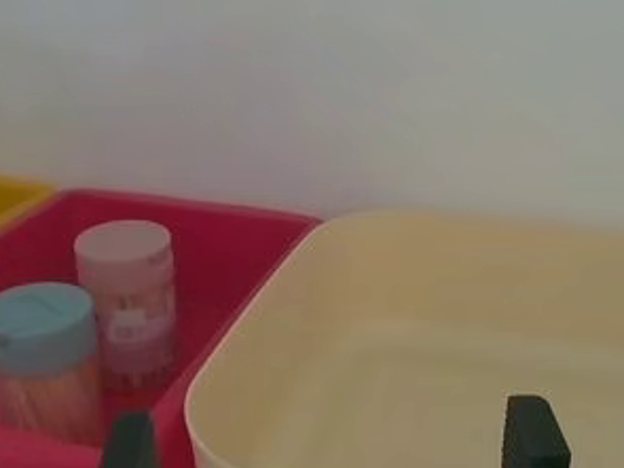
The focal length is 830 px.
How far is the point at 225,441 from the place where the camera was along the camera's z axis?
1.113 feet

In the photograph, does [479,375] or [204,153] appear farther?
[204,153]

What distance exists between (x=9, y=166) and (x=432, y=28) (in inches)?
11.90

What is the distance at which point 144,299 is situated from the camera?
41.6cm

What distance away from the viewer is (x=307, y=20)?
0.467 metres

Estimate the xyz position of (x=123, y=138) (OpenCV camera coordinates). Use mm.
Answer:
(-120, -61, 530)

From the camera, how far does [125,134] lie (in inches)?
20.82

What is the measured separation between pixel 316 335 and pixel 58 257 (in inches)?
6.77

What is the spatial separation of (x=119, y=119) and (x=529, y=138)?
0.251 meters

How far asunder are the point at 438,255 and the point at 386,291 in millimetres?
37

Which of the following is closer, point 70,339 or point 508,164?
point 70,339

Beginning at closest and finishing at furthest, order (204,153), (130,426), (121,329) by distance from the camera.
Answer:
(130,426) → (121,329) → (204,153)

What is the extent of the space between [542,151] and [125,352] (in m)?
0.247

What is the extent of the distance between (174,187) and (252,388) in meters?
0.196

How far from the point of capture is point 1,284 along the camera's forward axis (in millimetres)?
461

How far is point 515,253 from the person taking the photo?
458 mm

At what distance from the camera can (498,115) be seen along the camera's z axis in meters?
0.456

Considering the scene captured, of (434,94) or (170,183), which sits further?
(170,183)

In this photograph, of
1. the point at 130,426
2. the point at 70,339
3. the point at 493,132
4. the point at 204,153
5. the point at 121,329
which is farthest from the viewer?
the point at 204,153

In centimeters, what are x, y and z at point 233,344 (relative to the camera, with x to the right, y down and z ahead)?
(-3.3, 4.6, 34.8)

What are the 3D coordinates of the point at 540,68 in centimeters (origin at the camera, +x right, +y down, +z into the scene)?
(12.0, -8.7, 44.0)

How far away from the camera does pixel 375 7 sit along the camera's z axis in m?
0.454

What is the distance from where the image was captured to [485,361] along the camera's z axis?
0.457 m
